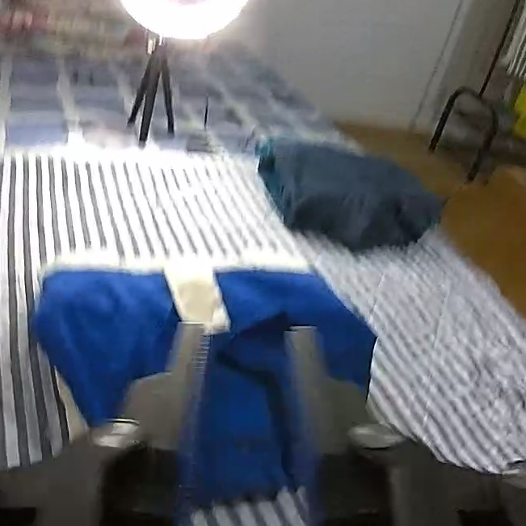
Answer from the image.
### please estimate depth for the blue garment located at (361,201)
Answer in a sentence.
The distance from the camera to the blue garment located at (361,201) is 32.8 inches.

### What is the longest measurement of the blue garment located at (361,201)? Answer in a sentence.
The longest visible dimension of the blue garment located at (361,201) is 13.1 inches.

